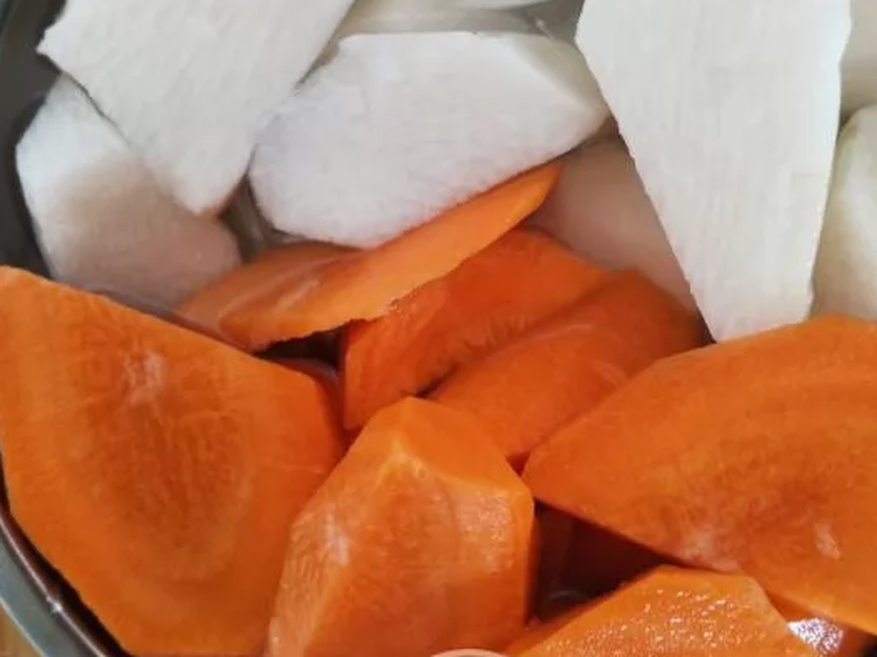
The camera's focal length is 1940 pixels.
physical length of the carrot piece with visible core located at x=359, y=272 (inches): 2
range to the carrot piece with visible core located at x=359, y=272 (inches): 11
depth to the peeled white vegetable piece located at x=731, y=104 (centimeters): 26
